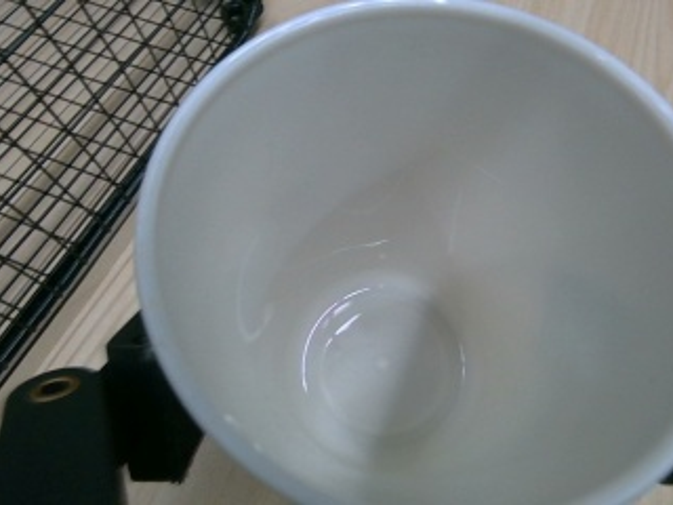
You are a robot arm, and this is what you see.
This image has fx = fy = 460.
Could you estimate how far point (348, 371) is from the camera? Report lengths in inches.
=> 5
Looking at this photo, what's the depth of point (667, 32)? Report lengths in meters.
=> 0.21
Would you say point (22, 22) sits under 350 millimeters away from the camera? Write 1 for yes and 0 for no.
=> 1
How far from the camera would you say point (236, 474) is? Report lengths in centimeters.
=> 13
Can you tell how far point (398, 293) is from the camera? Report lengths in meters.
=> 0.13
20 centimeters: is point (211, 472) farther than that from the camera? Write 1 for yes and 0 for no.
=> 0
